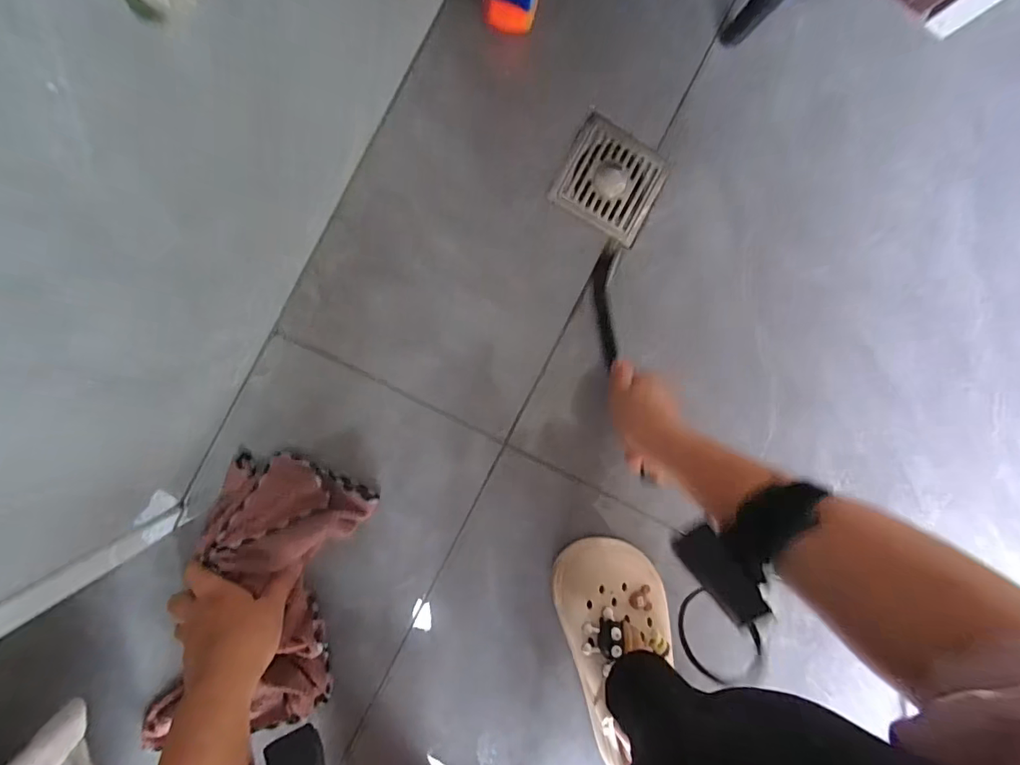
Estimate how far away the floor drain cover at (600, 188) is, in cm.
45.5
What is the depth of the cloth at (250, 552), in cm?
40.9
